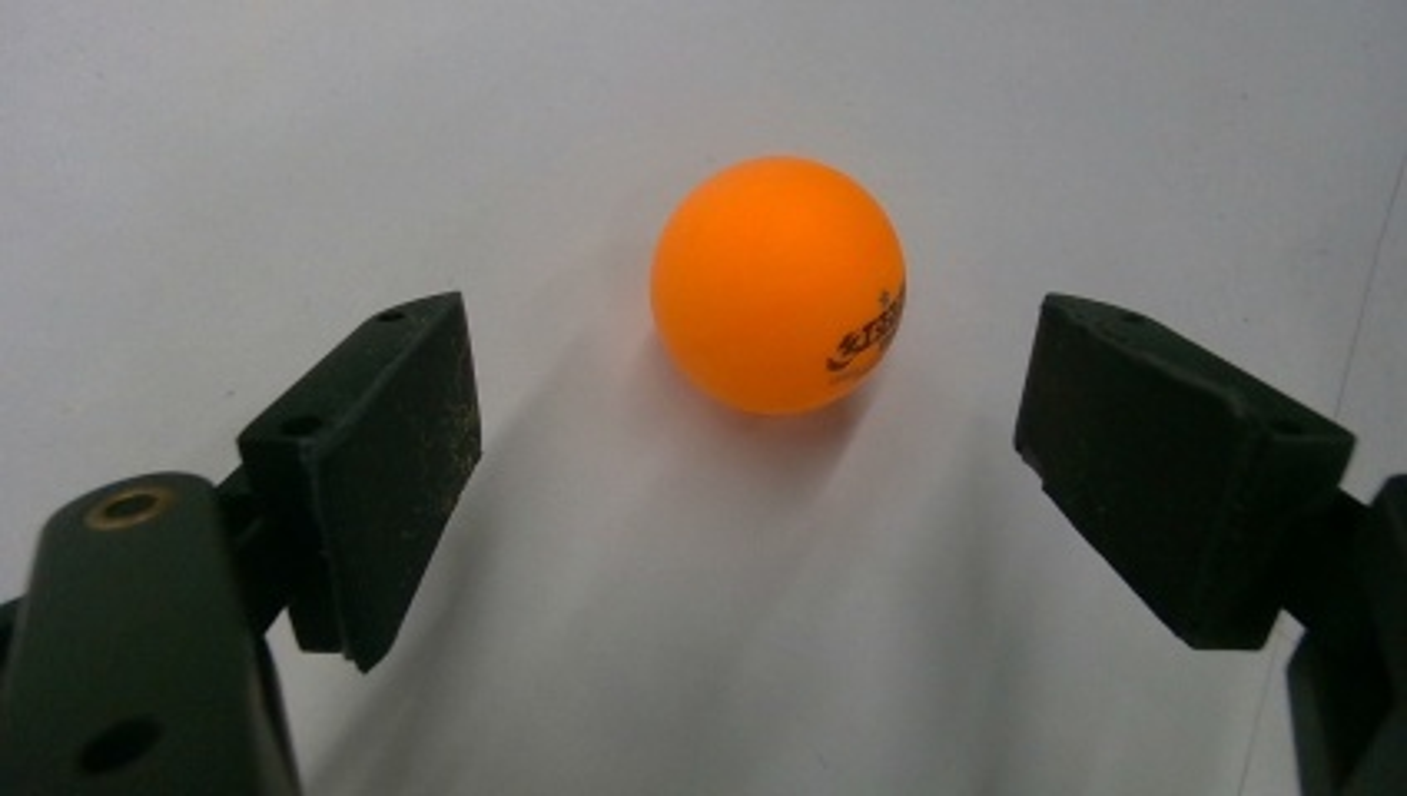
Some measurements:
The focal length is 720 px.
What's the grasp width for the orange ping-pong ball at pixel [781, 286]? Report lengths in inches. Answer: It's about 1.4 inches across.
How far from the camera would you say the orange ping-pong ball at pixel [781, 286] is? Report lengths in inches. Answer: It's roughly 3.8 inches from the lens.
